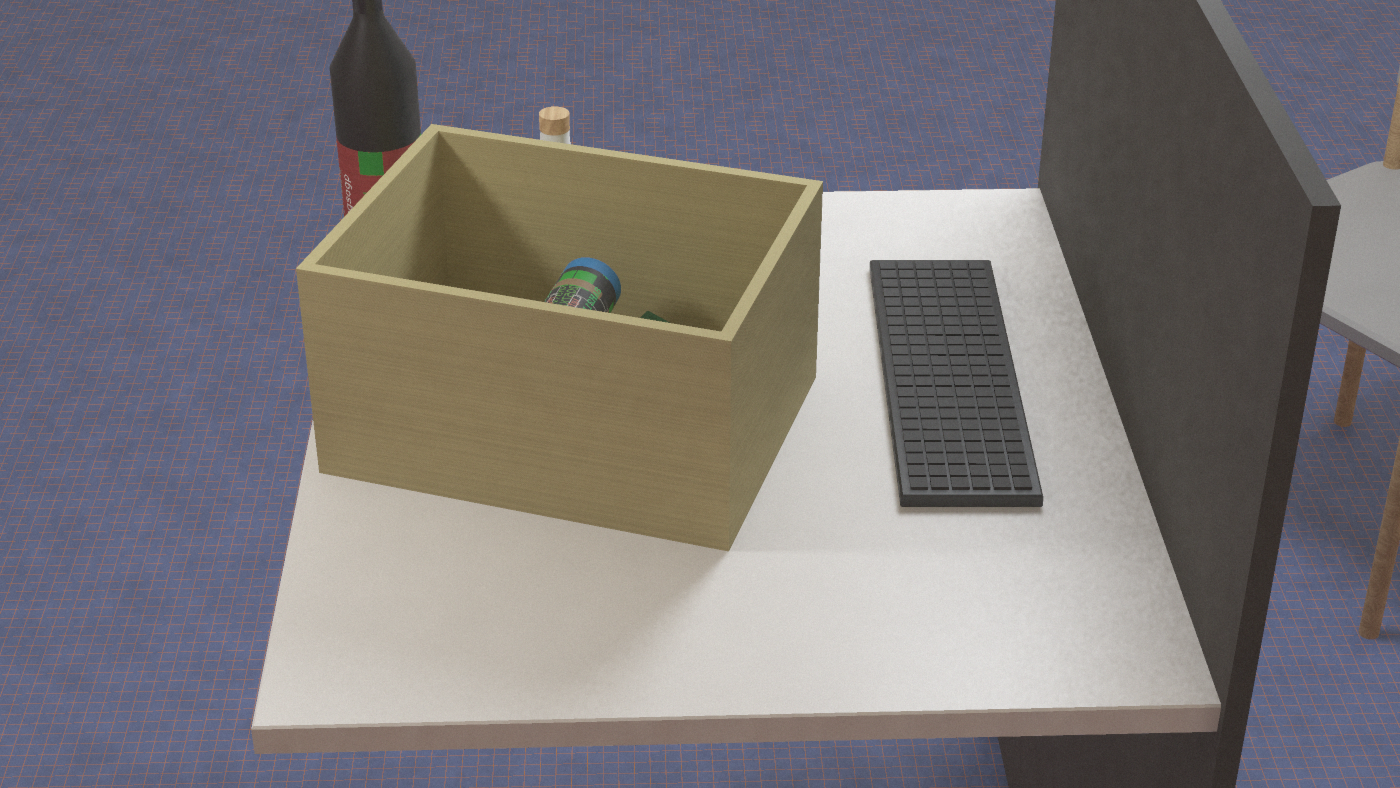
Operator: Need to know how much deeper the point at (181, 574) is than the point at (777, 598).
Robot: 1.29 m
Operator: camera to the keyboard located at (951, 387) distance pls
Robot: 2.15 m
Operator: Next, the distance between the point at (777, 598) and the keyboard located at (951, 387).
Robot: 0.36 m
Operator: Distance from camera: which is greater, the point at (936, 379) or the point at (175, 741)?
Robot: the point at (175, 741)
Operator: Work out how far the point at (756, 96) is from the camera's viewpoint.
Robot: 4.53 m
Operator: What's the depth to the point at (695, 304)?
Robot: 2.18 m
